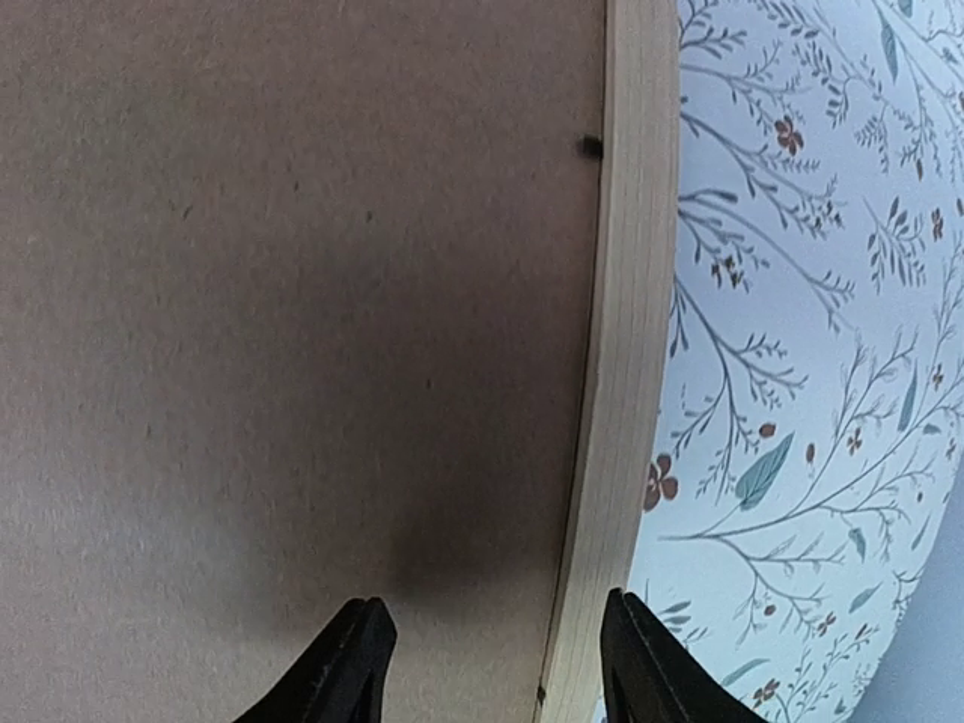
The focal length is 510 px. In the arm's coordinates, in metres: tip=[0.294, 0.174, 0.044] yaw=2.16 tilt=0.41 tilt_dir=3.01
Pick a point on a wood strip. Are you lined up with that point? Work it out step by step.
Wood strip: pixel (640, 166)
Where the gripper would land: (467, 573)
Gap right in the image ≈ 0.048 m
Gap up in the image ≈ 0.095 m
Image right, in the arm's axes = (cos(yaw), sin(yaw)) = (cos(2.16), sin(2.16)) = (-0.556, 0.831)
Image up, in the arm's axes = (-sin(yaw), cos(yaw)) = (-0.831, -0.556)
Move = gap right × image right + gap up × image up = 0.048 × (-0.556, 0.831) + 0.095 × (-0.831, -0.556) = (-0.106, -0.013) m
Target = tip + move = (0.294, 0.174) + (-0.106, -0.013) = (0.188, 0.161) m
Length of the move = √((-0.106)² + (-0.013)²) = 0.107 m
Lined up (within 0.02 m)? 0.107 ≥ 0.02, so no
